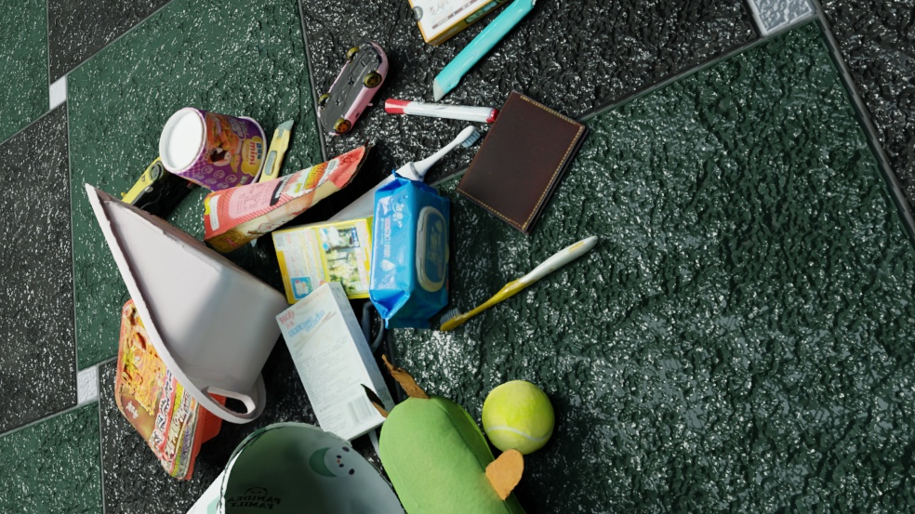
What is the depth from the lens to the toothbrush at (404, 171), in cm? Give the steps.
Opposite edges: (343, 220), (477, 128)
Real size parallel to the image plane ≈ 17.9 cm
Apparent size = √((477 − 343)² + (220 − 128)²) = 163 px
Focal length ≈ 850 px
Depth = focal length × real size ÷ apparent size = 850 × 17.9 ÷ 163 = 93.3 cm
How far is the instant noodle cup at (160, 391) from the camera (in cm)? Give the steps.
Opposite edges: (122, 307), (217, 434)
Real size parallel to the image plane ≈ 19.1 cm
Apparent size = √((217 − 122)² + (434 − 307)²) = 159 px
Depth = focal length × real size ÷ apparent size = 850 × 19.1 ÷ 159 = 102.1 cm
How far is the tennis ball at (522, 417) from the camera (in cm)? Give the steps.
Opposite edges: (523, 380), (524, 454)
Real size parallel to the image plane ≈ 6.8 cm
Apparent size = √((524 − 523)² + (454 − 380)²) = 74 px
Depth = focal length × real size ÷ apparent size = 850 × 6.8 ÷ 74 = 78.1 cm
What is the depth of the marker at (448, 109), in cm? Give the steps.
Opposite edges: (384, 105), (497, 115)
Real size parallel to the image plane ≈ 12.4 cm
Apparent size = √((497 − 384)² + (115 − 105)²) = 113 px
Depth = focal length × real size ÷ apparent size = 850 × 12.4 ÷ 113 = 93.3 cm
